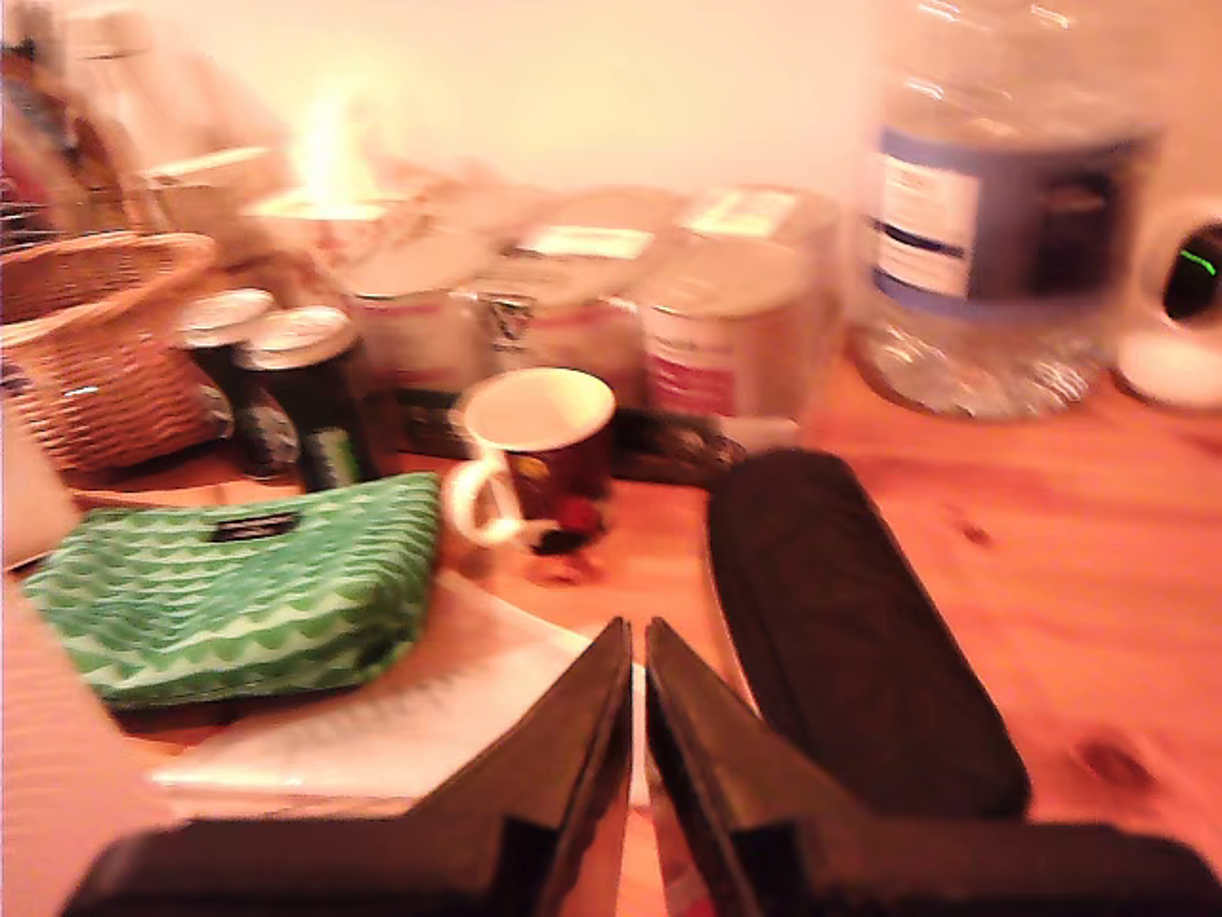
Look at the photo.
the mug at pixel [537, 425]_width: 7.3 centimeters
nearer item, the green pouch at pixel [298, 593] vs the mug at pixel [537, 425]: the green pouch
